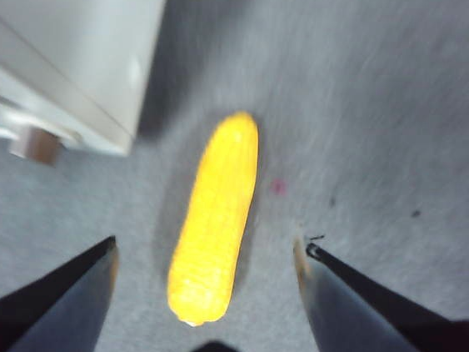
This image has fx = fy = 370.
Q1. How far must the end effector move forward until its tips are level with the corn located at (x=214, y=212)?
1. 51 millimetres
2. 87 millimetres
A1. 2

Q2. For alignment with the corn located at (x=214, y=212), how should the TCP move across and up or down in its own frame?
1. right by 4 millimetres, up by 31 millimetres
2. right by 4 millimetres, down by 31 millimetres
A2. 2

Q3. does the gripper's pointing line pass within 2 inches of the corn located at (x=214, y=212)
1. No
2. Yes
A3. 2

